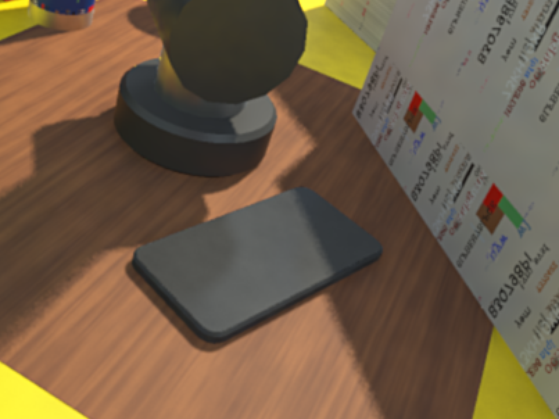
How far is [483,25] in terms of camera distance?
0.467 meters

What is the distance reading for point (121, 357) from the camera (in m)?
0.345

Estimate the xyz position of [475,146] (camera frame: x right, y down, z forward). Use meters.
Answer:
(0.120, -0.040, 0.470)

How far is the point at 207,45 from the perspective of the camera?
0.427 meters

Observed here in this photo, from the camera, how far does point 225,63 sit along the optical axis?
1.440ft

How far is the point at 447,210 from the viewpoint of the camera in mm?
494

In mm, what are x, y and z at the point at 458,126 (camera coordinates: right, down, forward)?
(114, -54, 486)

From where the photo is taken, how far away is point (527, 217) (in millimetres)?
426

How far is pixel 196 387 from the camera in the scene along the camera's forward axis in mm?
345

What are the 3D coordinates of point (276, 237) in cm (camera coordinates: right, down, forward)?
(-0.3, 1.7, 44.1)

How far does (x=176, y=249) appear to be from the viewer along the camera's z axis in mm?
406

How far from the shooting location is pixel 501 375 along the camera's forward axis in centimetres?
41.8
